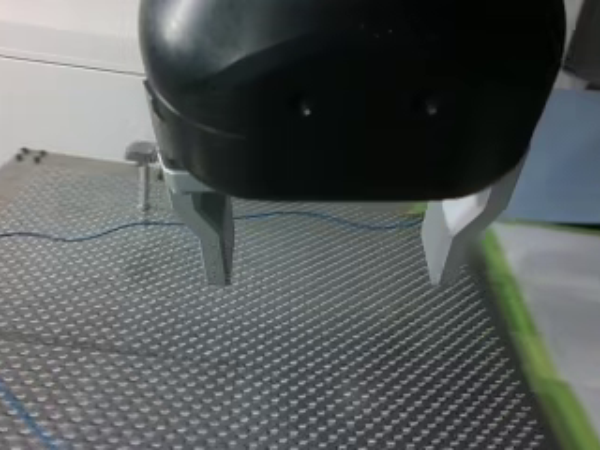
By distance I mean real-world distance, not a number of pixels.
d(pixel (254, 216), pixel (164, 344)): 34.0cm.
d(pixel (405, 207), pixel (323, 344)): 44.3cm.
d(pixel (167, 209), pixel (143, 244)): 11.5cm.
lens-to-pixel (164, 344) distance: 64.6cm.
